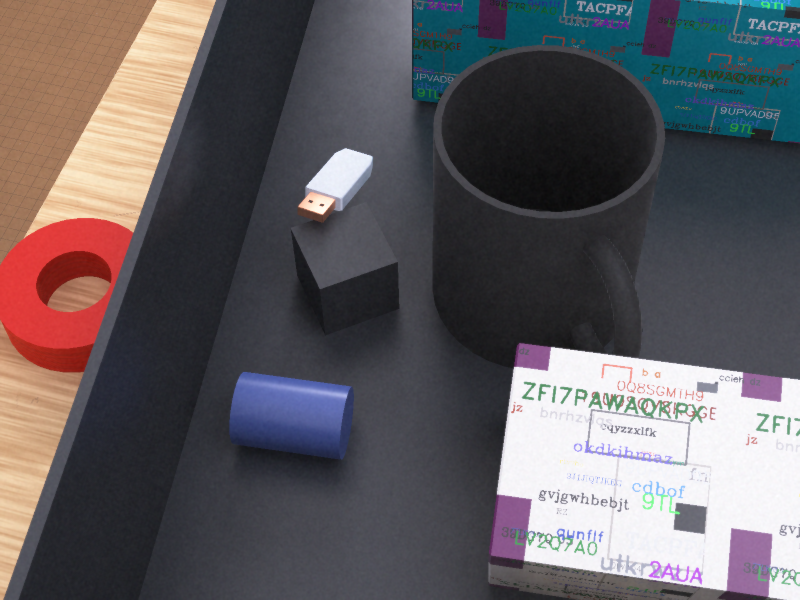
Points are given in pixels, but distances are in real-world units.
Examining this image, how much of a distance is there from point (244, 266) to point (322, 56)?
13.2cm

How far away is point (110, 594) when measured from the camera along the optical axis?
0.465 m

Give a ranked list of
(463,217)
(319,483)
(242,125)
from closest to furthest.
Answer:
(463,217) → (319,483) → (242,125)

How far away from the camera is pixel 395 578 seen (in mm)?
504

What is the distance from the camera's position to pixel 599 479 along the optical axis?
17.44 inches

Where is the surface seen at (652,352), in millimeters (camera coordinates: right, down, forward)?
(106, 22, 560)

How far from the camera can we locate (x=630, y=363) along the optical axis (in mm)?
456

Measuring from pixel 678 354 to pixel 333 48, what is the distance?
0.236m

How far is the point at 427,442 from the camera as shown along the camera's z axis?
53.7 cm

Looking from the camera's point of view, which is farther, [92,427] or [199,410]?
[199,410]

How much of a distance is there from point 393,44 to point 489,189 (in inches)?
4.85

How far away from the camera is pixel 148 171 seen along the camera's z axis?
62.5cm

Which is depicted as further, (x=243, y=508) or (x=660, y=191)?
(x=660, y=191)

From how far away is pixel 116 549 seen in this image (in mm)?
466

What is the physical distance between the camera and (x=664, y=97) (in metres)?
0.610

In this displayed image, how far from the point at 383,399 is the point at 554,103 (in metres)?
0.140

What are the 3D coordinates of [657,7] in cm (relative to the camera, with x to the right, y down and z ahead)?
(11.1, -12.6, 57.1)
